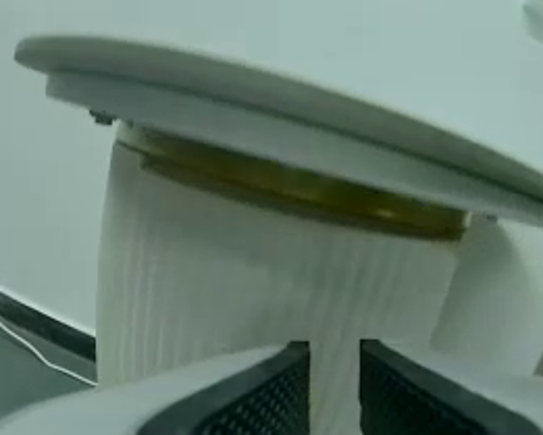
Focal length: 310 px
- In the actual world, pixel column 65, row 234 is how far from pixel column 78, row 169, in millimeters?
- I'd say 190 mm.
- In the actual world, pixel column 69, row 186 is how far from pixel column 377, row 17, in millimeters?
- I'd say 899 mm.
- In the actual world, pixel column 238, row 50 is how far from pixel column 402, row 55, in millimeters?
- I'd say 388 mm.
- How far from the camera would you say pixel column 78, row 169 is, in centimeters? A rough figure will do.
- 79 cm, roughly.
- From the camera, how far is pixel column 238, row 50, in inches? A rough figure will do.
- About 27 in.
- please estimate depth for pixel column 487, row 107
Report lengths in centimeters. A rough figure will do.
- The depth is 63 cm.
